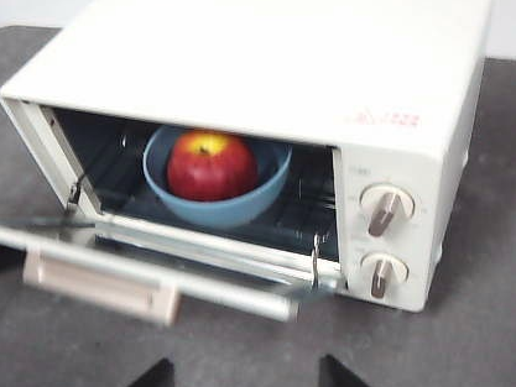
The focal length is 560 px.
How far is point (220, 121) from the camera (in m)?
0.385
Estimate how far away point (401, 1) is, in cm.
45.1
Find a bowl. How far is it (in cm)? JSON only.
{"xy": [235, 212], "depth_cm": 46.3}
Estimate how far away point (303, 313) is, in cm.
51.6
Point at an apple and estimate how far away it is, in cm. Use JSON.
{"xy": [213, 166], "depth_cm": 44.9}
